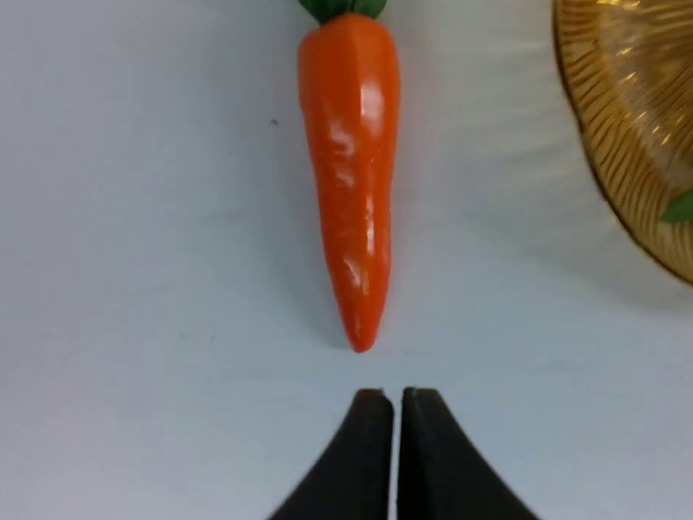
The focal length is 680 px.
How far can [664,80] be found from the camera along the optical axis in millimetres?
283

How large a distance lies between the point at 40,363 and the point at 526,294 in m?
0.23

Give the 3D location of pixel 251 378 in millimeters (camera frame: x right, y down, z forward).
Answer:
(-44, 55, 316)

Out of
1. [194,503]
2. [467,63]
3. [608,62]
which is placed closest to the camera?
[608,62]

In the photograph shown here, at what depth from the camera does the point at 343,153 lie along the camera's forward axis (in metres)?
0.27

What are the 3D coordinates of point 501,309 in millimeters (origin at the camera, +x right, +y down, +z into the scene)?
(70, 22, 303)

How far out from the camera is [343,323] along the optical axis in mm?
310

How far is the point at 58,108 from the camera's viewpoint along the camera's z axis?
315mm

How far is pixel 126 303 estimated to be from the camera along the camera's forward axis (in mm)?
319

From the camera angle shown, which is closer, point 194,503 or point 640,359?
point 640,359

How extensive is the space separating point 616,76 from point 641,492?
18.6 centimetres

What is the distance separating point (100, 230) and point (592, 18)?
231 mm

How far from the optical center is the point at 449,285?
0.30 meters

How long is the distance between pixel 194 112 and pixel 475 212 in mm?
134

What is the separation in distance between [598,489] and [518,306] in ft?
0.30

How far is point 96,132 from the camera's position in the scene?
0.31 metres

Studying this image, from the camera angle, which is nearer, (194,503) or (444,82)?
(444,82)

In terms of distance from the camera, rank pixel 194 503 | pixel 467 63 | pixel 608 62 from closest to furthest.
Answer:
pixel 608 62 → pixel 467 63 → pixel 194 503

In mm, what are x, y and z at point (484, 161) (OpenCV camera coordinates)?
(61, -44, 298)

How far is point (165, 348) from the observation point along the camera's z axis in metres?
0.32

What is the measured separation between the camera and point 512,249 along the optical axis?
0.30m

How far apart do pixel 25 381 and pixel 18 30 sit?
0.16 meters
